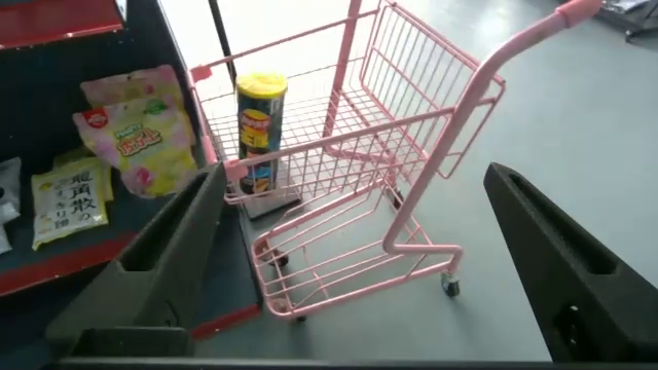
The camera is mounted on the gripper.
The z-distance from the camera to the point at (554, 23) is 17.7 in.
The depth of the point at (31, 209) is 27.5 in.
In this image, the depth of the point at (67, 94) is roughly 28.2 in.
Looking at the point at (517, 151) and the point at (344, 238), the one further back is the point at (517, 151).
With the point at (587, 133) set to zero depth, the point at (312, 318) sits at -24.2 in.
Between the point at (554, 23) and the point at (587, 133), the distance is 65.9 in.
